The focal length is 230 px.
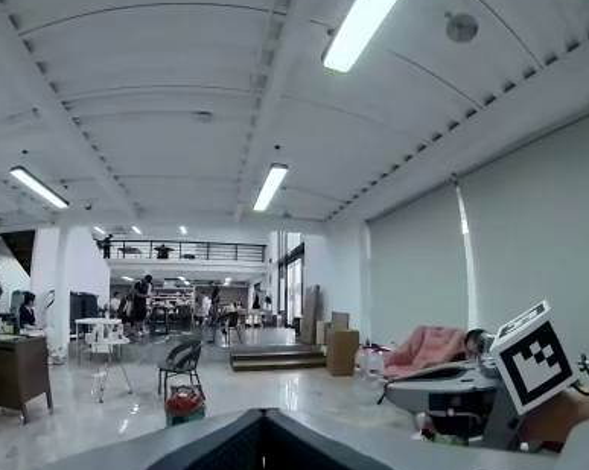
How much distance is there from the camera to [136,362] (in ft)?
9.81

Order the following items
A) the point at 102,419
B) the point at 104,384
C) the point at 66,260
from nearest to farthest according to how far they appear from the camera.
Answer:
1. the point at 102,419
2. the point at 104,384
3. the point at 66,260

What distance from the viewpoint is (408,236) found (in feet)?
10.43

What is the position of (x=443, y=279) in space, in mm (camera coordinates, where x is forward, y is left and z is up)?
(2536, -1793, -438)

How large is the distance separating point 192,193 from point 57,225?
2866mm

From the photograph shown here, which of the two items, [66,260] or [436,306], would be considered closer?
[436,306]

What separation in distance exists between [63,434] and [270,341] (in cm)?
389.5

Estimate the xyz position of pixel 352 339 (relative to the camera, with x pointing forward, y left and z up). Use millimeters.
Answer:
(3332, -955, -1602)

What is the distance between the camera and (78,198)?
2.95m

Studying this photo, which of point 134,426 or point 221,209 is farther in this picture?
point 221,209

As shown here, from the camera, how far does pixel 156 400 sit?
1739 millimetres

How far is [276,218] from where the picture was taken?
4.61 metres

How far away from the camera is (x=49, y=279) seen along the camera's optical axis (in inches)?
119.90

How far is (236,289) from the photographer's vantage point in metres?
4.99

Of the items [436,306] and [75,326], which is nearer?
[436,306]

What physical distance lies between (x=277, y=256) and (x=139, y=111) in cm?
383.2

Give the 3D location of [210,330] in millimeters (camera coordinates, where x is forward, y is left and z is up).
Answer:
(4175, 1706, -1922)

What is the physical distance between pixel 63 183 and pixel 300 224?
164.93 inches

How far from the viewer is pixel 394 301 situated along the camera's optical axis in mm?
3184

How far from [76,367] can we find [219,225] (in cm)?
356.0

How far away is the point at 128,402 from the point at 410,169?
4.27 metres

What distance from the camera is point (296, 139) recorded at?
2604 millimetres

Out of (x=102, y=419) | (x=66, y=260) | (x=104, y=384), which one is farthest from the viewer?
(x=66, y=260)
